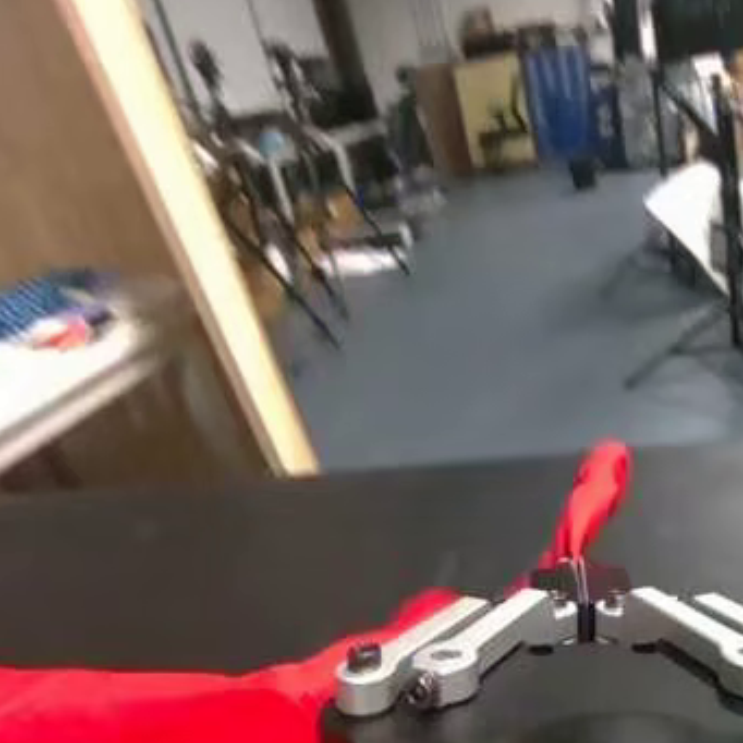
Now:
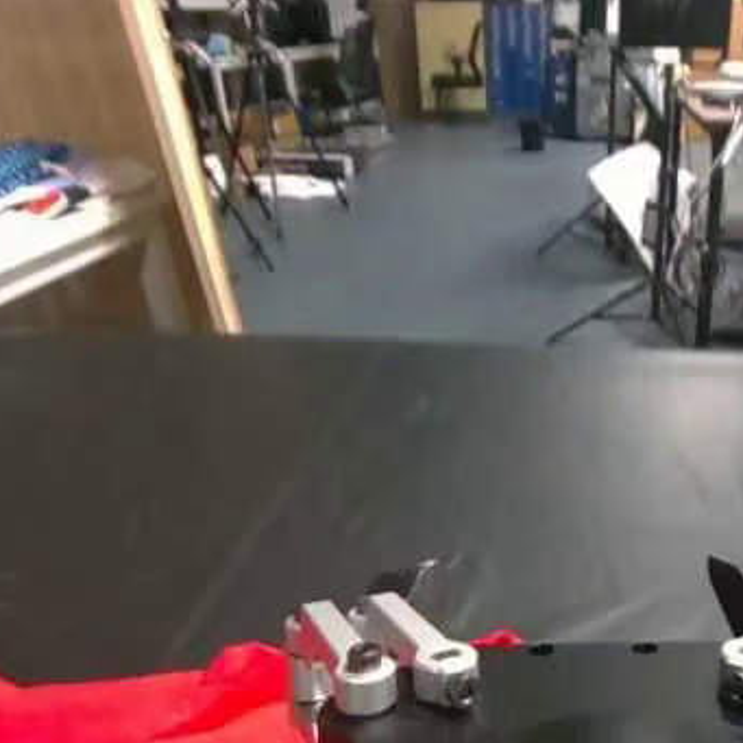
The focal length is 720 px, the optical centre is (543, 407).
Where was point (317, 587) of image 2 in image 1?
out of view
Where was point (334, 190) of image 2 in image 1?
[395, 261]
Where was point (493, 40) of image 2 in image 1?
[533, 87]
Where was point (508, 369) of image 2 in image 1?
[566, 497]
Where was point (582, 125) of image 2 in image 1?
[633, 154]
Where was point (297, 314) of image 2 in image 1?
[368, 392]
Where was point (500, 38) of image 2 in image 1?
[539, 84]
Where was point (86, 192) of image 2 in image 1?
[112, 318]
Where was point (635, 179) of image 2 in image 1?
[694, 201]
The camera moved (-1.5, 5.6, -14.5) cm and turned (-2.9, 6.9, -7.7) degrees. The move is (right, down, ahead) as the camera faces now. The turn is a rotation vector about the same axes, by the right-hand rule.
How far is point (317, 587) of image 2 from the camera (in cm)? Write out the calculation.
Same point in image 1: out of view, so can't triangulate
Depth ≈ 34.8 cm
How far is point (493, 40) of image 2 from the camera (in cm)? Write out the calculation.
Same point in image 1: (533, 87)
Lens distortion: small
Without the rotation = (533, 87) rotated by (2.9, -6.9, 7.7) degrees = (492, 36)
Shift in y = 36 - 40 = -4 px, too small to triangulate
Depth ≈ 660.9 cm
